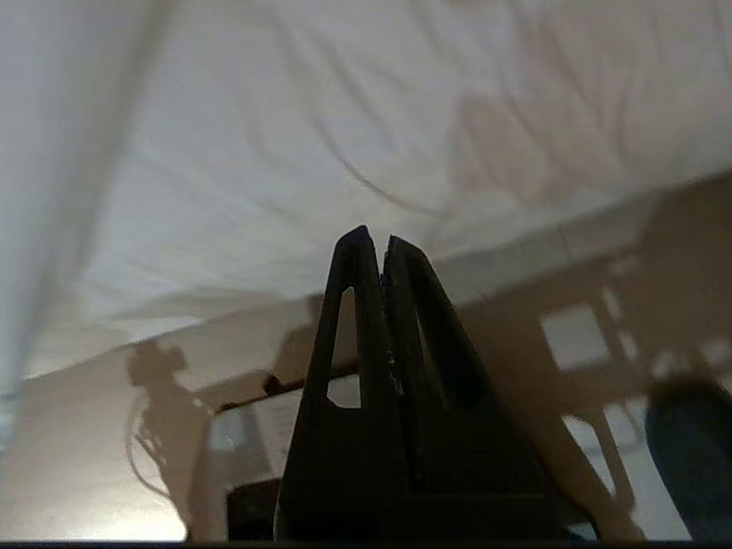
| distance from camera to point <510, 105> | 9 inches |
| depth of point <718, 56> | 9 inches |
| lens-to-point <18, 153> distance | 10 inches |
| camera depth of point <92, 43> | 10 inches |
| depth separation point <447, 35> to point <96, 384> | 34 inches |
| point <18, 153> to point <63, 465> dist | 46 inches |
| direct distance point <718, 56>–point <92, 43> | 11 inches |
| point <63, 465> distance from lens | 46 inches |
